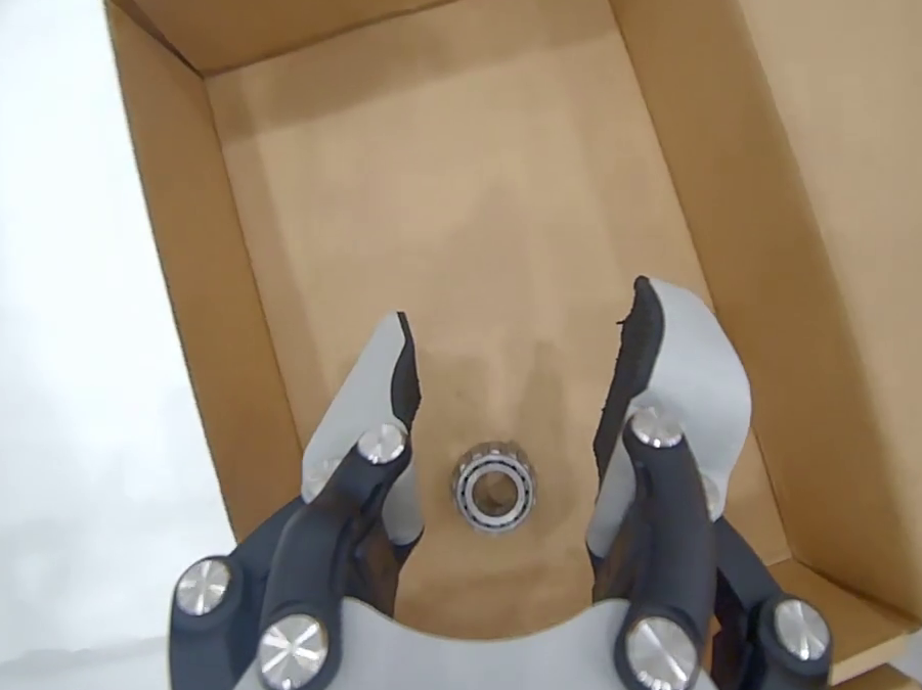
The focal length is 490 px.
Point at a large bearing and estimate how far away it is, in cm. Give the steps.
Pixel: (495, 473)
Endpoints: (493, 443), (493, 533)
Apparent span = 533 − 443 = 90 px
Actual span ≈ 3.8 cm
Depth = focal length × actual span / apparent span = 490 × 3.8 / 90 = 20.7 cm
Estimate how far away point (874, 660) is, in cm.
15.2
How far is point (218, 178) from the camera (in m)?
0.217
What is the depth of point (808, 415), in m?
0.184
